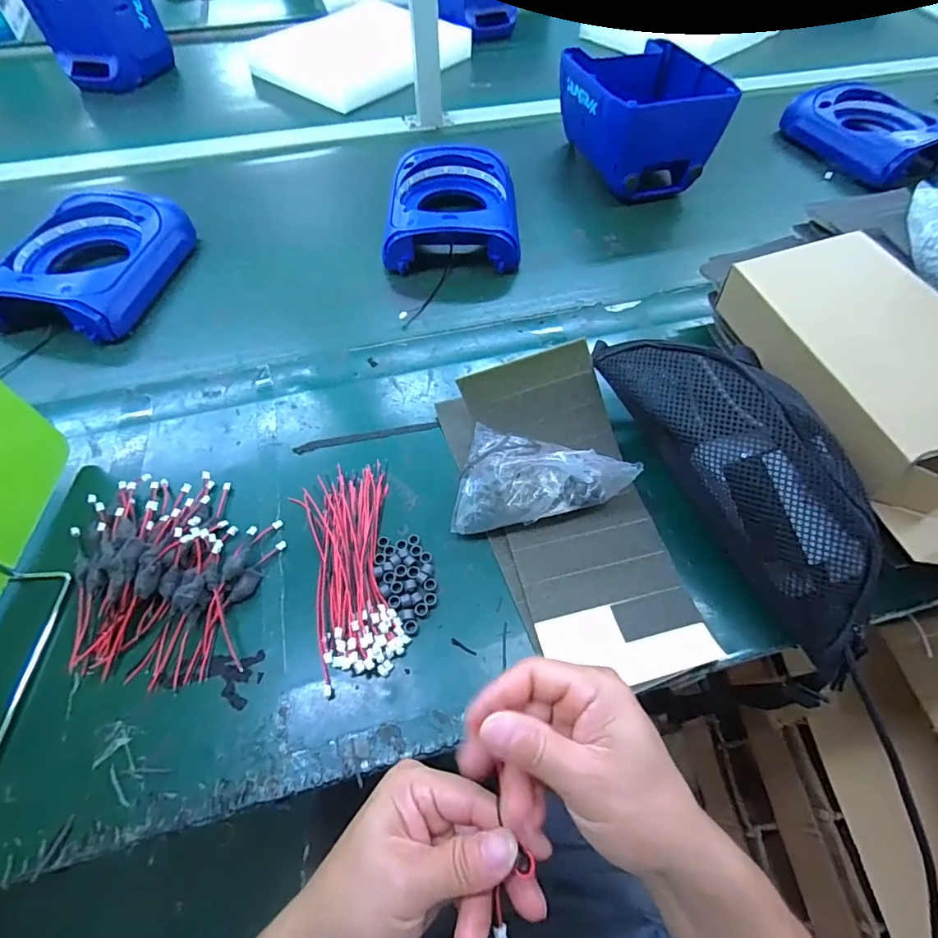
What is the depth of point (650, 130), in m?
0.630
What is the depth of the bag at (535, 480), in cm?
39.4
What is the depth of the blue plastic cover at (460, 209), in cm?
65.0
